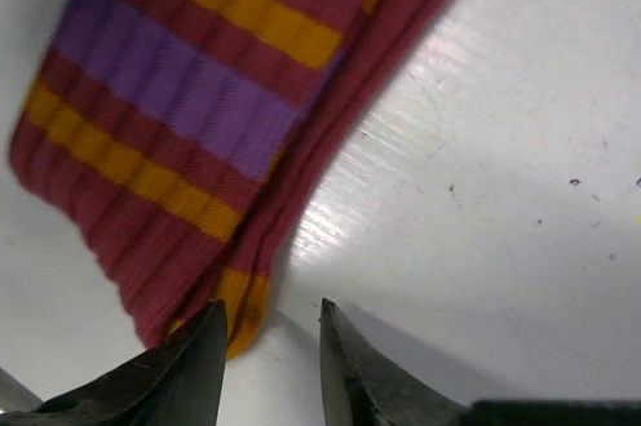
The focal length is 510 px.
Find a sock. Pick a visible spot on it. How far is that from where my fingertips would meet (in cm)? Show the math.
Where the fingertips would meet: pixel (271, 316), depth ~ 14.9 cm
Sock: pixel (191, 58), depth ~ 13.6 cm
Forward = object depth - fingertip depth = 13.6 - 14.9 = -1.3 cm
Right of the fingertips ~ -2.1 cm
Down from the fingertips ~ -7.1 cm
Straight-line distance = sqrt(forward**2 + right**2 + down**2) = sqrt((-1.3)**2 + (-2.1)**2 + (-7.1)**2) = 7.5 cm
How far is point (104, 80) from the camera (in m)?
0.14
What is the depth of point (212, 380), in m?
0.13
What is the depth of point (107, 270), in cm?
15.7
